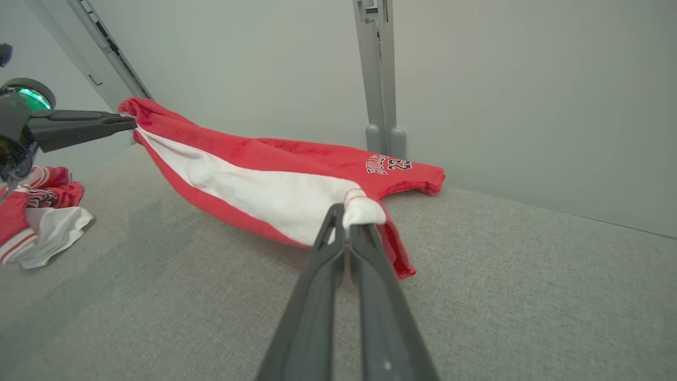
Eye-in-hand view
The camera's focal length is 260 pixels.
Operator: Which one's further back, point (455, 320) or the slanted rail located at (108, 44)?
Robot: slanted rail located at (108, 44)
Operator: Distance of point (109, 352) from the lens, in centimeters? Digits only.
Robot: 23.3
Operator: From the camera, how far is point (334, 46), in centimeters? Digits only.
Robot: 57.2
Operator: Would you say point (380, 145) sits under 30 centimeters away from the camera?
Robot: no
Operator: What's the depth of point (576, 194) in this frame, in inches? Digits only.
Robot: 20.8
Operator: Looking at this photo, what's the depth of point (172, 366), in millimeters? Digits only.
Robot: 214
